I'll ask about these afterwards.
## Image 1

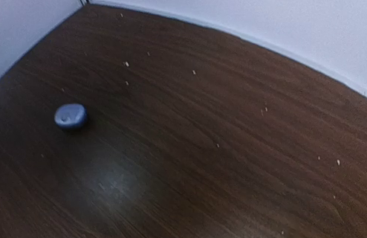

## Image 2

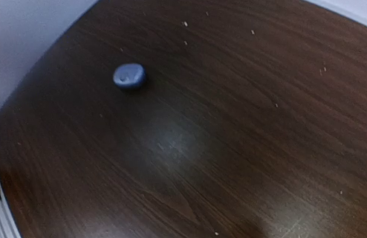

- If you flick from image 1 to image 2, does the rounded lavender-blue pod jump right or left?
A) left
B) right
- B
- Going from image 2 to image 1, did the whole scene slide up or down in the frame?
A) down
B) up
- A
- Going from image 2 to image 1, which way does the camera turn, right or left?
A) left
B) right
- B
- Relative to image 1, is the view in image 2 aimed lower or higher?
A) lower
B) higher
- A
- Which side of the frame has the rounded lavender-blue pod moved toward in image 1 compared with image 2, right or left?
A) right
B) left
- B
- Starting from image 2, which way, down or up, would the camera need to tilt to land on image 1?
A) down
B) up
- B
